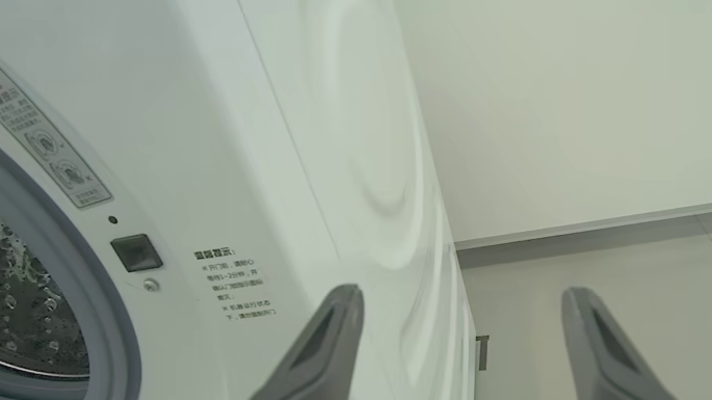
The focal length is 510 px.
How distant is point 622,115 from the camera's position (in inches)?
30.47

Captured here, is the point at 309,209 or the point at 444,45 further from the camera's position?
the point at 444,45

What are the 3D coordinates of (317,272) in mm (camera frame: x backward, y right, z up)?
(-280, -21, -39)

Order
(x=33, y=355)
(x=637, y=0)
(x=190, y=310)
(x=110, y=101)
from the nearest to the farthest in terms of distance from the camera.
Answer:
(x=110, y=101), (x=190, y=310), (x=33, y=355), (x=637, y=0)

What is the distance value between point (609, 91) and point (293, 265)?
2.253ft

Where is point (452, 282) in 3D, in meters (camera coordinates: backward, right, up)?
(-0.663, 0.126, -0.108)

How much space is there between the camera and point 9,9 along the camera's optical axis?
0.227m

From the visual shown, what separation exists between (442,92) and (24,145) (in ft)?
2.072

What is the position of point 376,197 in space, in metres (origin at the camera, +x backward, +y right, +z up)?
(-0.406, 0.016, 0.002)

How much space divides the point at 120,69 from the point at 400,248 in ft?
0.892

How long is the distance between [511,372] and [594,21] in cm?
52.9

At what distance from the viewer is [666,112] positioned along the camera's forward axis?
0.757 meters

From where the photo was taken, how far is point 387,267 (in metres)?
0.400

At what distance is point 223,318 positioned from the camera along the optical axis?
28.0 cm

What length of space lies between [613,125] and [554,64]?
140 millimetres

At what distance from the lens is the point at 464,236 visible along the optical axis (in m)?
0.920

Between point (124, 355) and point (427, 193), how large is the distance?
14.00 inches

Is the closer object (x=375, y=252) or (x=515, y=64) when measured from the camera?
(x=375, y=252)

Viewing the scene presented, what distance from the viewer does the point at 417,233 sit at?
51.0 centimetres

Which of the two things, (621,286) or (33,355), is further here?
(621,286)

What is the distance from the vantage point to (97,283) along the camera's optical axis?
0.310m

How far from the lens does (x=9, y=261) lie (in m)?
0.635

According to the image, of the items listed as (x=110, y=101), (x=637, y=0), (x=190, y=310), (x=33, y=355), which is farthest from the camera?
(x=637, y=0)
